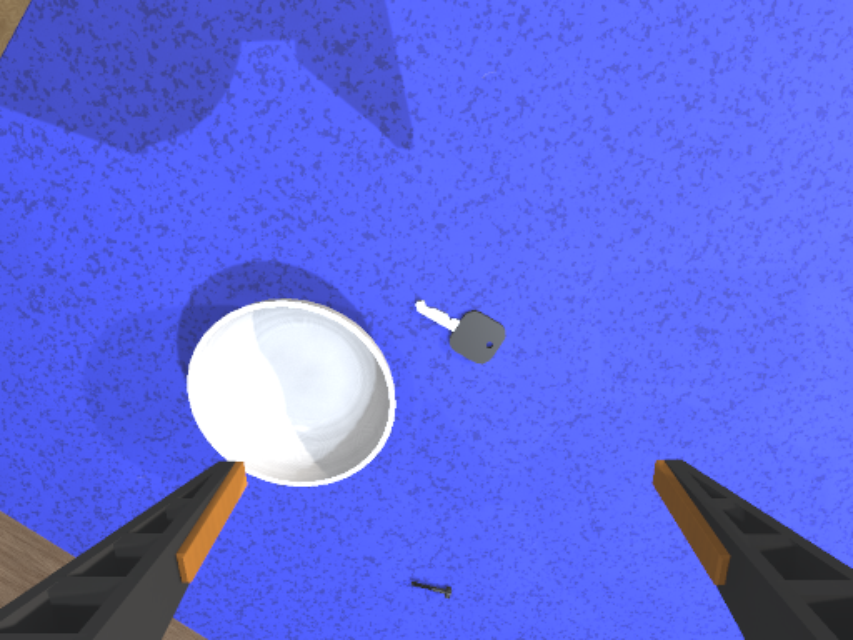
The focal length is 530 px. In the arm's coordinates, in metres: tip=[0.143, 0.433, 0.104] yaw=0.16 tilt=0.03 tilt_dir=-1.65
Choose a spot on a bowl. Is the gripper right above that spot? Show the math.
Bowl: pixel (292, 392)
Where the gripper would land: (447, 278)
Error right in the image ≈ -0.092 m
Error up in the image ≈ -0.066 m
Image right, in the arm's axes = (cos(yaw), sin(yaw)) = (cos(0.16), sin(0.16)) = (0.987, 0.159)
Image up, in the arm's axes = (-sin(yaw), cos(yaw)) = (-0.159, 0.987)
Move = error right · image right + error up · image up = -0.092 · (0.987, 0.159) + (-0.066) · (-0.159, 0.987) = (-0.080, -0.080) m
New position = tip + move = (0.143, 0.433) + (-0.080, -0.080) = (0.063, 0.353) m
Length of the move = √((-0.080)² + (-0.080)²) = 0.113 m
Lined up (within 0.02 m)? 0.113 ≥ 0.02, so no
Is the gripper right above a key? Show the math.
Key: pixel (468, 332)
Where the gripper would land: (447, 278)
Error right in the image ≈ 0.012 m
Error up in the image ≈ -0.030 m
Image right, in the arm's axes = (cos(yaw), sin(yaw)) = (cos(0.16), sin(0.16)) = (0.987, 0.159)
Image up, in the arm's axes = (-sin(yaw), cos(yaw)) = (-0.159, 0.987)
Move = error right · image right + error up · image up = 0.012 · (0.987, 0.159) + (-0.030) · (-0.159, 0.987) = (0.017, -0.028) m
New position = tip + move = (0.143, 0.433) + (0.017, -0.028) = (0.160, 0.405) m
Length of the move = √(0.017² + (-0.028)²) = 0.033 m
Lined up (within 0.02 m)? 0.033 ≥ 0.02, so no
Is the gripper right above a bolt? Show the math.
Bolt: pixel (433, 589)
Where the gripper would land: (447, 278)
Error right in the image ≈ -0.012 m
Error up in the image ≈ -0.217 m
Image right, in the arm's axes = (cos(yaw), sin(yaw)) = (cos(0.16), sin(0.16)) = (0.987, 0.159)
Image up, in the arm's axes = (-sin(yaw), cos(yaw)) = (-0.159, 0.987)
Move = error right · image right + error up · image up = -0.012 · (0.987, 0.159) + (-0.217) · (-0.159, 0.987) = (0.023, -0.216) m
New position = tip + move = (0.143, 0.433) + (0.023, -0.216) = (0.166, 0.217) m
Length of the move = √(0.023² + (-0.216)²) = 0.217 m
Lined up (within 0.02 m)? 0.217 ≥ 0.02, so no
